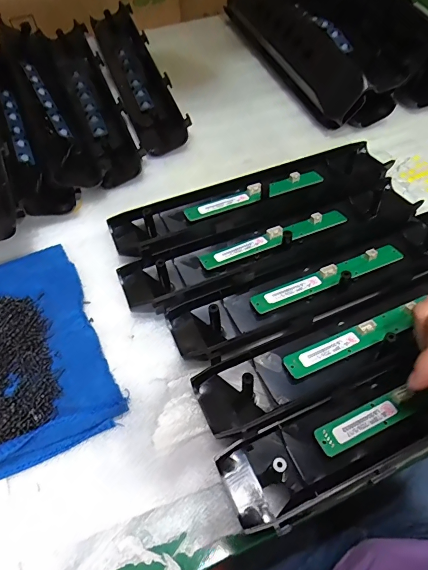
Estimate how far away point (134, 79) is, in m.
0.429
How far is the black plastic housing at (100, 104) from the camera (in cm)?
41.7
